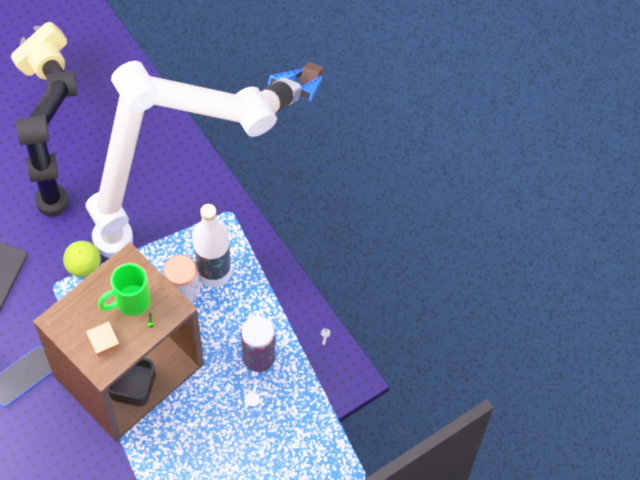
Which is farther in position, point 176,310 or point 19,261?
point 19,261

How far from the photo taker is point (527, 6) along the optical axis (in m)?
4.917

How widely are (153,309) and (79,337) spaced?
15.3 centimetres

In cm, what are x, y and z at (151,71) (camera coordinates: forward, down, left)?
(372.5, -39.3, 39.3)

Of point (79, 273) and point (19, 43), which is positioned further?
point (19, 43)

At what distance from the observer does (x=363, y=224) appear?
4.587 meters

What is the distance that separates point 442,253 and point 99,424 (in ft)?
4.898

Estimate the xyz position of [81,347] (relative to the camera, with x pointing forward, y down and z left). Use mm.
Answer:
(3094, 208, 462)

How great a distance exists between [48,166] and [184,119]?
15.90 inches

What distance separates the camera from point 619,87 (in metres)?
4.800

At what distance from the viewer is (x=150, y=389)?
3354mm

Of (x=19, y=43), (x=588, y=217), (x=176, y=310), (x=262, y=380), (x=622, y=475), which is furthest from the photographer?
(x=588, y=217)

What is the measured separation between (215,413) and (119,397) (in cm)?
20.5

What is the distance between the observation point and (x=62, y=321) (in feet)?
10.224

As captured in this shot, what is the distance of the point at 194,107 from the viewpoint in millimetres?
3067

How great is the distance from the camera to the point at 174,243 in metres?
3.534

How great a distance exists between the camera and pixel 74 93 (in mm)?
3471
